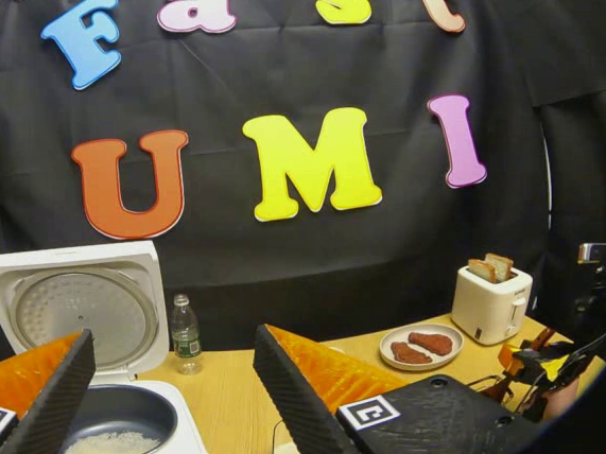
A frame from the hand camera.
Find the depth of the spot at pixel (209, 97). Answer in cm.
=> The estimated depth of the spot at pixel (209, 97) from the camera is 76.6 centimetres.
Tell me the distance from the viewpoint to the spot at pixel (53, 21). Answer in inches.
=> The spot at pixel (53, 21) appears at a camera distance of 24.2 inches.
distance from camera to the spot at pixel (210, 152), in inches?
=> The camera is separated from the spot at pixel (210, 152) by 30.7 inches.
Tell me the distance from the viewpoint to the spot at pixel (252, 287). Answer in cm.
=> From where the picture was taken, the spot at pixel (252, 287) is about 80.6 centimetres away.
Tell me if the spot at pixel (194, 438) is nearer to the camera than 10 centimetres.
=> no
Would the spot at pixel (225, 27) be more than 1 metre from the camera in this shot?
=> no
